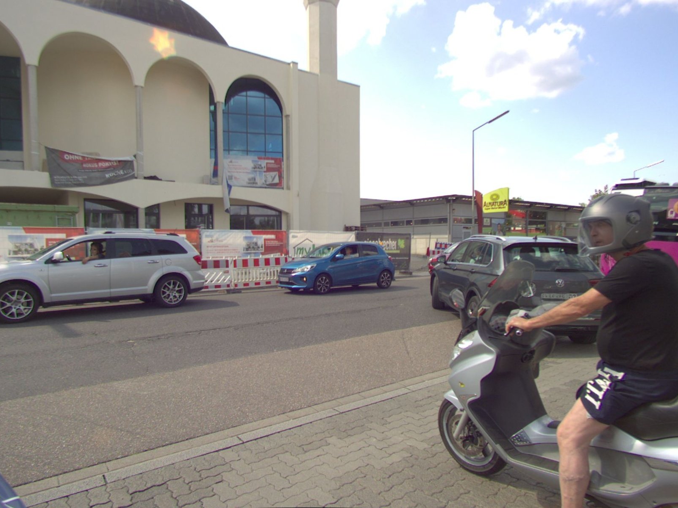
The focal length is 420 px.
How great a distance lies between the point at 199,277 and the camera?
975cm

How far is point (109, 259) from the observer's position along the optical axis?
27.8ft

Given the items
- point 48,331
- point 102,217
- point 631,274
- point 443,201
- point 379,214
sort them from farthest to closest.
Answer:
point 379,214 → point 443,201 → point 102,217 → point 48,331 → point 631,274

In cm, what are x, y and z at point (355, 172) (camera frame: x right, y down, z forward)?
(111, -539, 2877)

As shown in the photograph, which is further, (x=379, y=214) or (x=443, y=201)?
(x=379, y=214)

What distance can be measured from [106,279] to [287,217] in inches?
663

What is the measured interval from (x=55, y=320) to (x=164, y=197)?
13.5 m

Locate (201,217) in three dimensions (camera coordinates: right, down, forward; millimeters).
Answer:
(-7778, -2005, 23366)

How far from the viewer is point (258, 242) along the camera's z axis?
15.6 meters

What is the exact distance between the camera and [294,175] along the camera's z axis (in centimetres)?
2477

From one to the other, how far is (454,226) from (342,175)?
38.0ft

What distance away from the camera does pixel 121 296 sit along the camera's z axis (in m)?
8.52

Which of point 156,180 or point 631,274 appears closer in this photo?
point 631,274

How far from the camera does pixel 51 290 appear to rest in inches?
305

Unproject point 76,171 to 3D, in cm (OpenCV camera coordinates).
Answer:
(-1168, -358, 1807)

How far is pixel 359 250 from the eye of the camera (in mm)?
12897

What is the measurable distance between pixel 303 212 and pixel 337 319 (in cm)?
1845

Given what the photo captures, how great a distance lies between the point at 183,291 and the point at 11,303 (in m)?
3.20

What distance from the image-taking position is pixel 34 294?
7559 mm

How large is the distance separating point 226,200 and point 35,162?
8.59 metres

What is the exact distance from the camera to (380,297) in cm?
1131

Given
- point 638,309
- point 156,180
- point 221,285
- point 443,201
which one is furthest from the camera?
point 443,201

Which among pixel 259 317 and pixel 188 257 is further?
pixel 188 257
